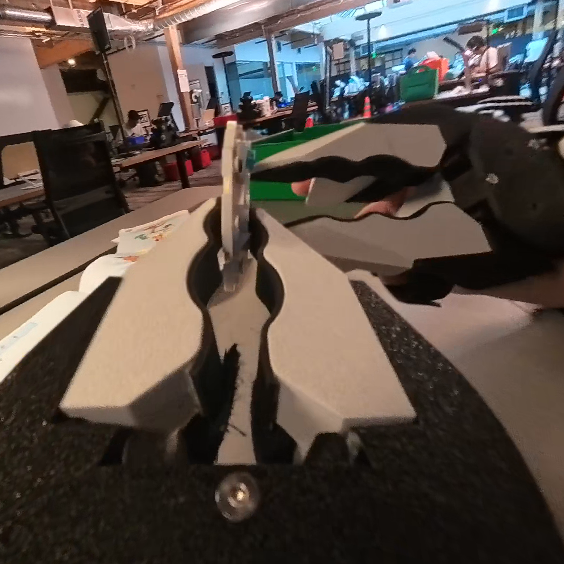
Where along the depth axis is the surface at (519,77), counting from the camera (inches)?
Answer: 146.6 in
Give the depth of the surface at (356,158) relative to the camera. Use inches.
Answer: 6.4 in
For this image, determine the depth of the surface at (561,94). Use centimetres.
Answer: 184.7 cm
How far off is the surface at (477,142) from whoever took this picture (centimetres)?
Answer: 18.7 cm
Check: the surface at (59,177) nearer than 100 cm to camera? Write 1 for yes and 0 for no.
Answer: 0
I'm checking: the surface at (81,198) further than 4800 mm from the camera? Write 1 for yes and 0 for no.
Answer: 0
